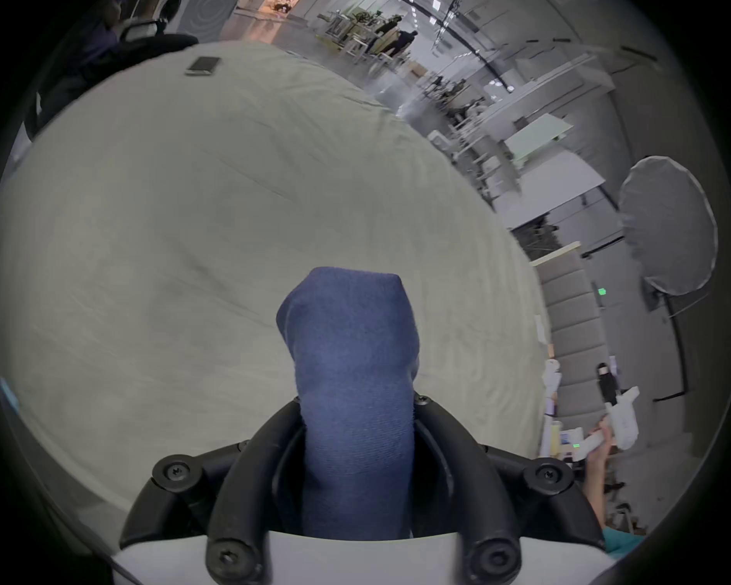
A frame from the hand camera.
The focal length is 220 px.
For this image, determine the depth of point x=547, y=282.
Maybe 1072 millimetres.
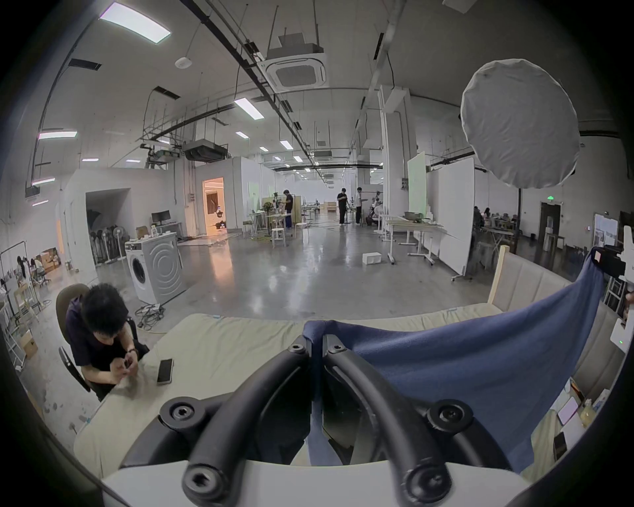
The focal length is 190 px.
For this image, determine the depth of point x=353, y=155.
Maybe 6664 millimetres.
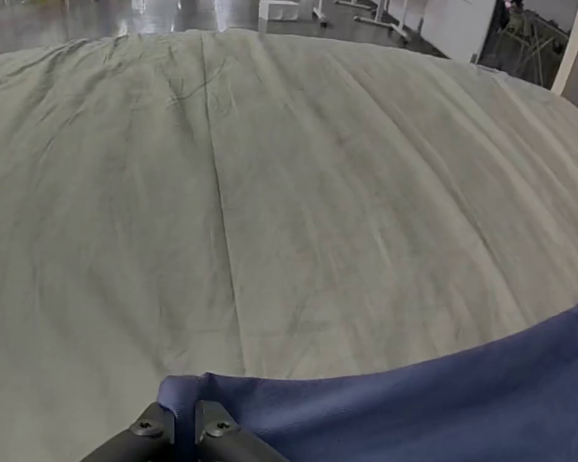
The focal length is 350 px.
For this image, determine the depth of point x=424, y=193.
Maybe 324 millimetres.
